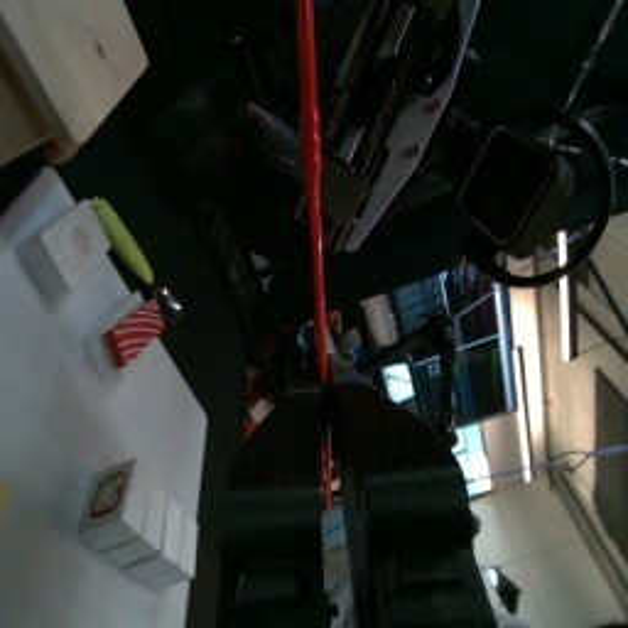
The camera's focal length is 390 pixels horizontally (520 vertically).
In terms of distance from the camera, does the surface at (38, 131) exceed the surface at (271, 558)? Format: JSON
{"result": true}
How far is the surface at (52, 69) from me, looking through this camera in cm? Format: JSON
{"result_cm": 19}
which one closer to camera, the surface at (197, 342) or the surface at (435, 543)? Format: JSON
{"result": "surface at (435, 543)"}
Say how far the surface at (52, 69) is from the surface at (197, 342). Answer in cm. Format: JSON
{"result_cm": 34}
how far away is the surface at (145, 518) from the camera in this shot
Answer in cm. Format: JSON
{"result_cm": 28}
